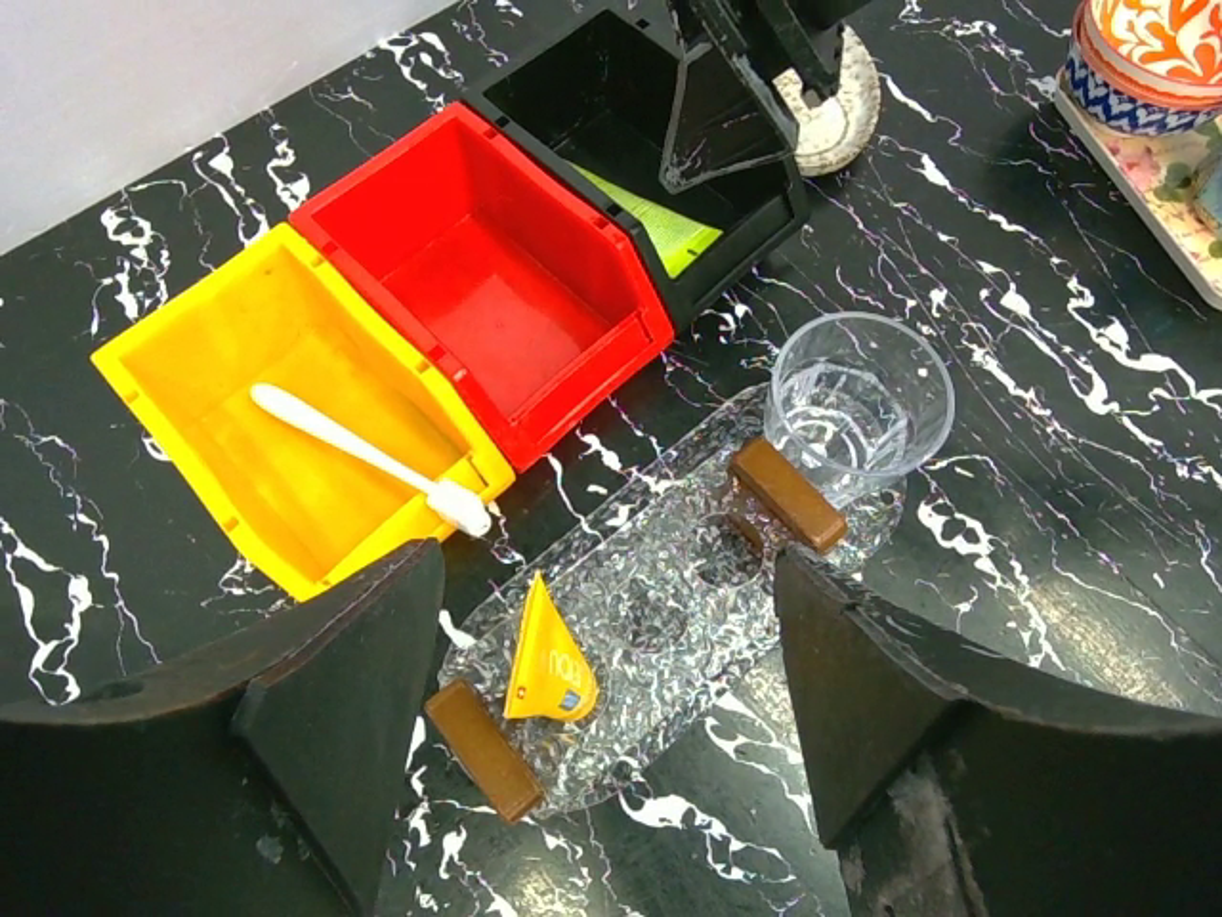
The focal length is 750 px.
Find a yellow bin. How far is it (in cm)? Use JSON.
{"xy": [308, 511], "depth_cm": 41.7}
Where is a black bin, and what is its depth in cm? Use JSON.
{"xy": [587, 100], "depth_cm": 49.9}
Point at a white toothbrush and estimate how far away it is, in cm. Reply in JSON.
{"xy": [451, 501], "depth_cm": 36.1}
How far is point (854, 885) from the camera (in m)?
0.10
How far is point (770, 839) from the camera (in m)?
0.36
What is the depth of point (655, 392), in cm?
44.4
